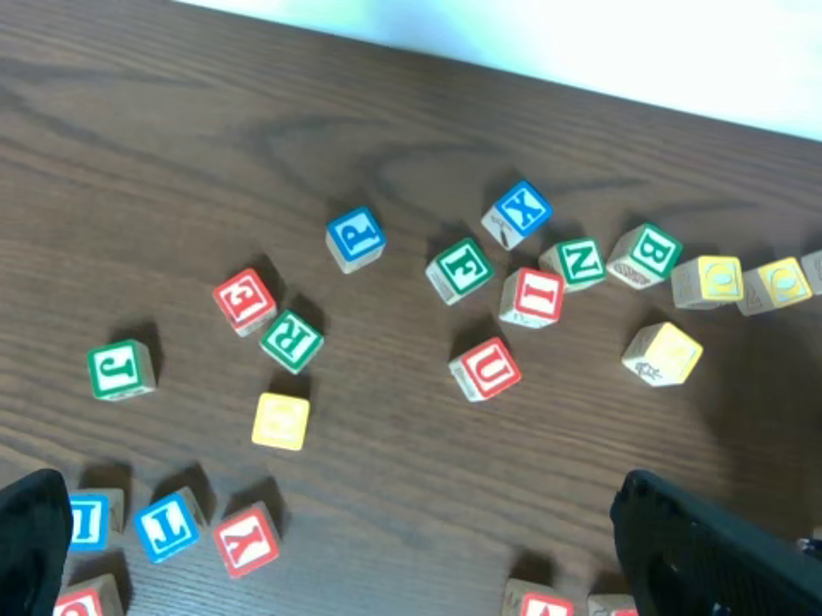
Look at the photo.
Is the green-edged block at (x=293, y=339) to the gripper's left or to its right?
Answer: left
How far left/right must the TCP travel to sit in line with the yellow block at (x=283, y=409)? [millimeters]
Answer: 33 left
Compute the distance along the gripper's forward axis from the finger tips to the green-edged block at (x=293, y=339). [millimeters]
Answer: 230
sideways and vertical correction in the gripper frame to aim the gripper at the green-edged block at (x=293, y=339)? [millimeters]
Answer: 27 left / 97 down
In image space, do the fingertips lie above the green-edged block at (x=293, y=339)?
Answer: no
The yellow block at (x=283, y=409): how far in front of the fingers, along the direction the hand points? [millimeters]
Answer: 204
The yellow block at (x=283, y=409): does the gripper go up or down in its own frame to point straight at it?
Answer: down
